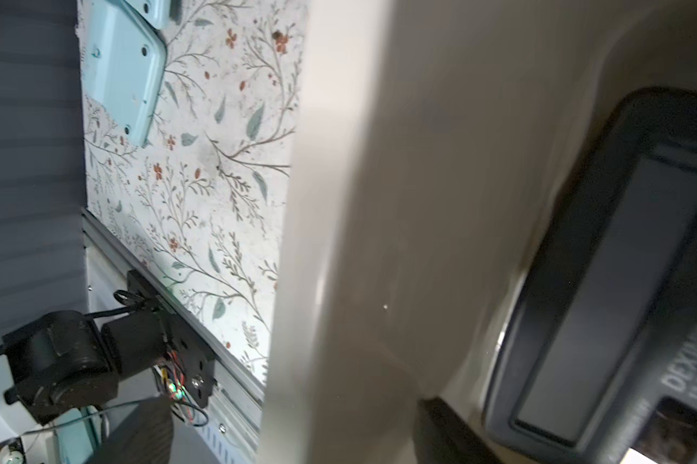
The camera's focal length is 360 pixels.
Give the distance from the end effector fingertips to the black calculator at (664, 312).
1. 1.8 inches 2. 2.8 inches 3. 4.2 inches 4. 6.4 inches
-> 3.
